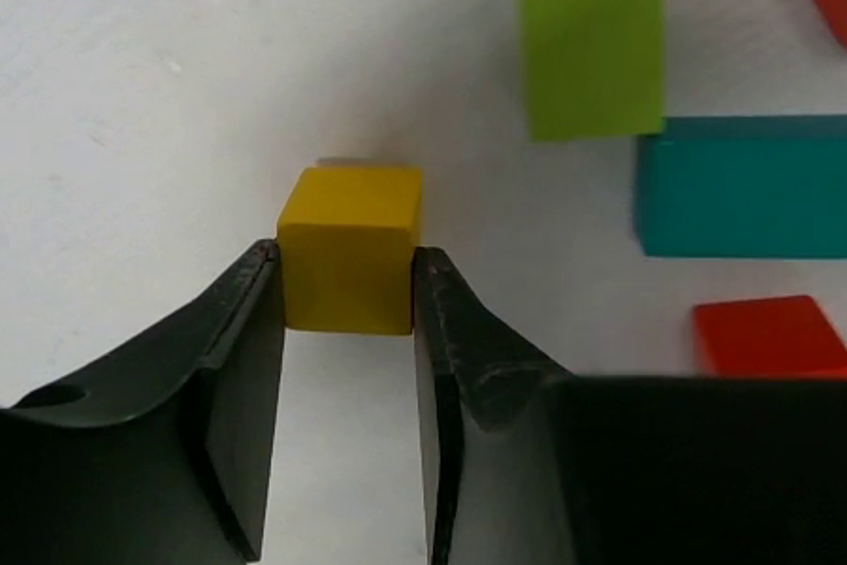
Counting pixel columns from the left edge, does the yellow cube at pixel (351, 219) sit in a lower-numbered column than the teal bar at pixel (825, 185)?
yes

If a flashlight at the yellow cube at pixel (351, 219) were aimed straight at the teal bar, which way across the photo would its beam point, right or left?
right

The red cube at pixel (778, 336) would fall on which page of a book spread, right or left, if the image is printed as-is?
right

